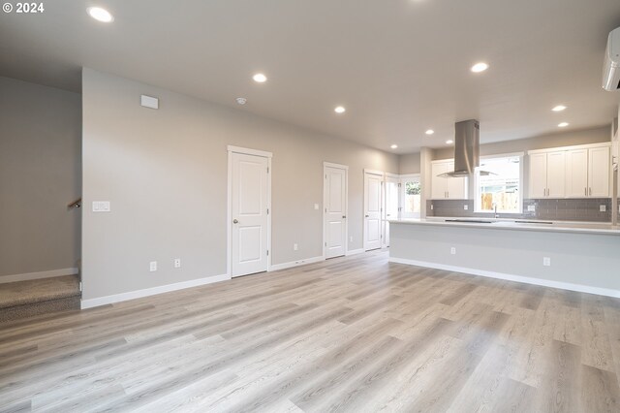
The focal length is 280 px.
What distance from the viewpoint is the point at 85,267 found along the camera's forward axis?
11.1 feet

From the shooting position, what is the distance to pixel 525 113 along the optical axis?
4.85m

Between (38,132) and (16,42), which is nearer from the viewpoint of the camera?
(16,42)

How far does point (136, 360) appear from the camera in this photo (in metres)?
2.28

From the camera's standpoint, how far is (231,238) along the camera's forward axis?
15.5 ft

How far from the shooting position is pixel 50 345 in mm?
2518

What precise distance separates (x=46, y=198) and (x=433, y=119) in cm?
639

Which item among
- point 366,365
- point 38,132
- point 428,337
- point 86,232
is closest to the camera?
point 366,365

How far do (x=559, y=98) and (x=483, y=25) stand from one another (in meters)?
2.66

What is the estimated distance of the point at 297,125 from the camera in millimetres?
5770

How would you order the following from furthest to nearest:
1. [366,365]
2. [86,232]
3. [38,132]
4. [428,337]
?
[38,132] → [86,232] → [428,337] → [366,365]

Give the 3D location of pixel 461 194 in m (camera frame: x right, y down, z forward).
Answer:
(3.90, -0.31, 7.29)

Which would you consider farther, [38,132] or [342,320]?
[38,132]

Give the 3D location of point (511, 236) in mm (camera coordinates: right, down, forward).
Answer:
(3374, 493, 4727)

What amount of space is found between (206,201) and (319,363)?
121 inches

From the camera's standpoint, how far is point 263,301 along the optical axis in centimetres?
367

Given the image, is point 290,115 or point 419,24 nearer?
point 419,24

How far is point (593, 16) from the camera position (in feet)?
7.82

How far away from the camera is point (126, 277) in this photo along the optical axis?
367 centimetres

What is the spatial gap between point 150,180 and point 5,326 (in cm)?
209

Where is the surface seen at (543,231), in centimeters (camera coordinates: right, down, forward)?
(359, 38, 434)

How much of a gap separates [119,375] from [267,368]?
1077 mm

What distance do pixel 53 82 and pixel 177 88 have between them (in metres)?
1.65
